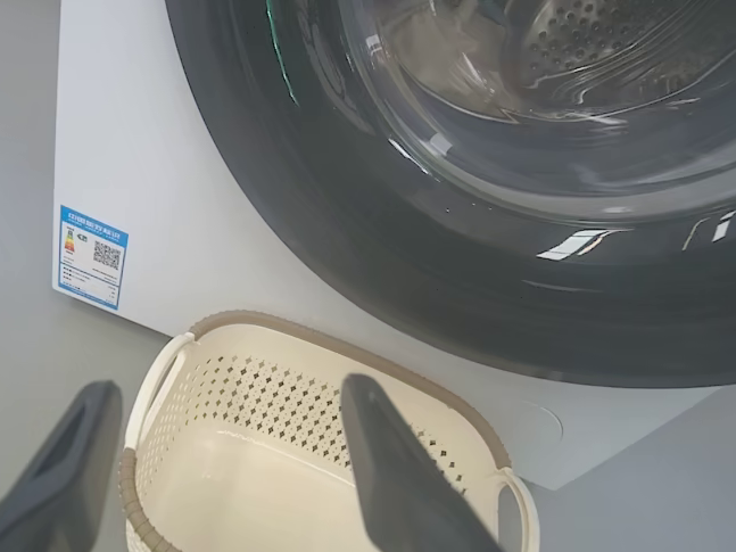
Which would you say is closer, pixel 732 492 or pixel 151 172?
pixel 151 172

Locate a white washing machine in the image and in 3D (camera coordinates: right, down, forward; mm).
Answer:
(110, 125), at (-189, -113, 385)

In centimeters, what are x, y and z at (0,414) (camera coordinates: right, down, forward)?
(-31.1, 12.0, 41.8)

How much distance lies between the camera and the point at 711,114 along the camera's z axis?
1.239 feet

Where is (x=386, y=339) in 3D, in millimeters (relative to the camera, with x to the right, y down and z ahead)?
(15, 56, 498)

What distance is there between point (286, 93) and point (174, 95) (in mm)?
87

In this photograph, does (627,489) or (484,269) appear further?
(627,489)

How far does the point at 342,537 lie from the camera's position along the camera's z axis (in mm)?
497

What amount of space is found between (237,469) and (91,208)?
0.884 feet

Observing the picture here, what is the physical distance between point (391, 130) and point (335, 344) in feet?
0.60

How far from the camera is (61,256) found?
18.79 inches

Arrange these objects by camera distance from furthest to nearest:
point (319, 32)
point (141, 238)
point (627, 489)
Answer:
point (627, 489) → point (141, 238) → point (319, 32)

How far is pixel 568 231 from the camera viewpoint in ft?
1.24

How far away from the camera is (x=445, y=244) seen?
0.39 meters

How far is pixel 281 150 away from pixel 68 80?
6.60 inches

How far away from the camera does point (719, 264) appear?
36.8 centimetres

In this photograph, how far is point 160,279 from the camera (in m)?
0.48

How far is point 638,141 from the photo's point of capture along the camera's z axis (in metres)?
0.39
